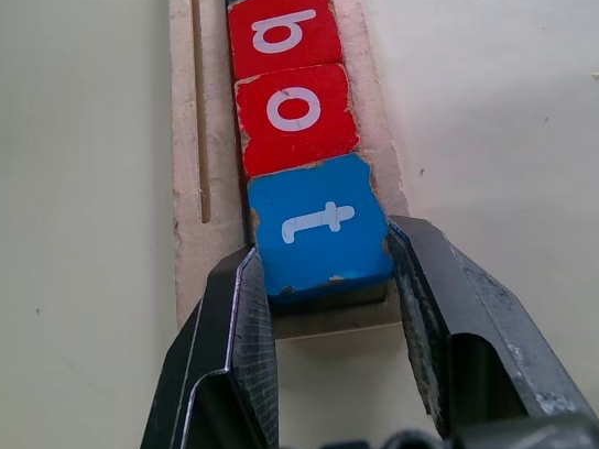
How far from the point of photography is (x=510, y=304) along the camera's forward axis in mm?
65

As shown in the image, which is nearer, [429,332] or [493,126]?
[429,332]

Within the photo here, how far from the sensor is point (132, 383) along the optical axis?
10.2 centimetres

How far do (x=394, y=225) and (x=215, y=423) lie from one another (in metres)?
0.053

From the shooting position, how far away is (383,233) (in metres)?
0.096

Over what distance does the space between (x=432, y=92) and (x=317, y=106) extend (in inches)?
1.43

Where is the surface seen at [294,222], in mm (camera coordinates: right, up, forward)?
(-1, 0, 99)

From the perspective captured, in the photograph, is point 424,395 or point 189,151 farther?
point 189,151

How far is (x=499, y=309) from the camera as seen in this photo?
0.211ft

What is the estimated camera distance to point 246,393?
6.5 cm

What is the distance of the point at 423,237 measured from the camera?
80mm

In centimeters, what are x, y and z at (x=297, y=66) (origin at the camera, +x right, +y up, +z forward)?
(-0.1, 4.2, 11.6)

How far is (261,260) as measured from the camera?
0.313 feet

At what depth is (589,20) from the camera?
134mm

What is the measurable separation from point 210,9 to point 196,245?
74 millimetres

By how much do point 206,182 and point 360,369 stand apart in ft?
0.196

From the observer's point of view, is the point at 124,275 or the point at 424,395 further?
the point at 124,275

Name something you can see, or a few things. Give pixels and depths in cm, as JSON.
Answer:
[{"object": "wooden tray", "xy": [183, 127], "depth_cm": 11.6}]
